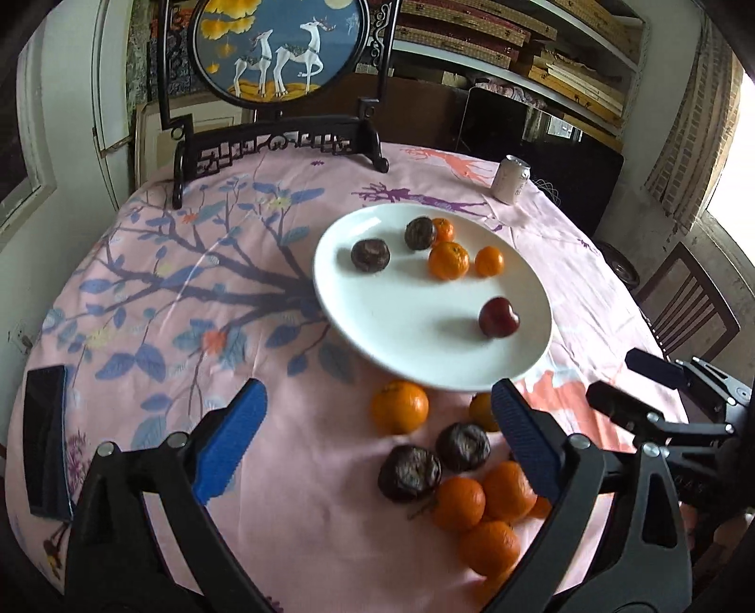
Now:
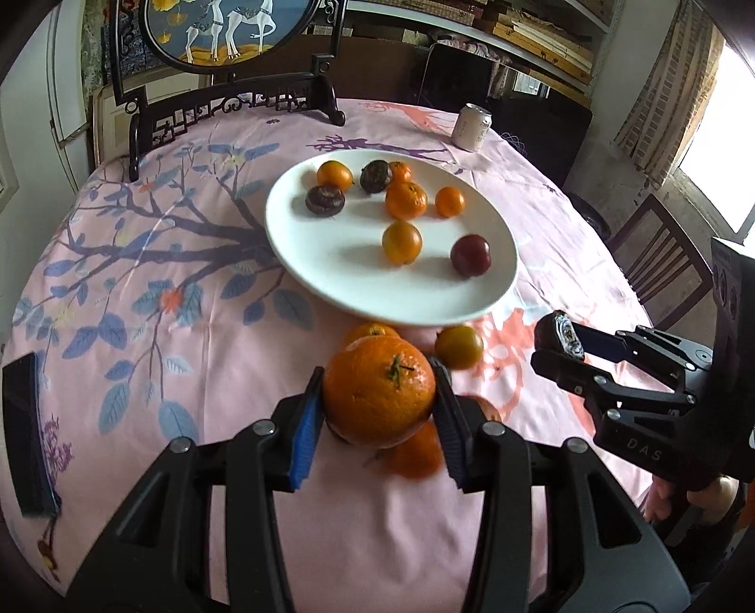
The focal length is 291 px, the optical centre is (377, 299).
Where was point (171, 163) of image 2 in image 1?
[215, 196]
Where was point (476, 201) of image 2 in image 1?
[514, 261]
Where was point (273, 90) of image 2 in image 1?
[318, 130]
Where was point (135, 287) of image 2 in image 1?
[176, 322]
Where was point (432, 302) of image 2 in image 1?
[466, 367]
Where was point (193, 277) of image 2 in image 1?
[237, 322]
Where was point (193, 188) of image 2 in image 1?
[238, 227]
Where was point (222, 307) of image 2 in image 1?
[266, 356]
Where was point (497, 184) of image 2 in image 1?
[534, 240]
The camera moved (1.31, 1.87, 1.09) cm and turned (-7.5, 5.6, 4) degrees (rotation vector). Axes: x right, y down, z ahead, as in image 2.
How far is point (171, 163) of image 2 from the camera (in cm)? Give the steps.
In image 1: (215, 196)
Lens distortion: too large to triangulate
Depth ~ 32.2 cm
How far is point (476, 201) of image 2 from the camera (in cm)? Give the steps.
In image 1: (514, 261)
Lens distortion: too large to triangulate
Depth ~ 32.8 cm
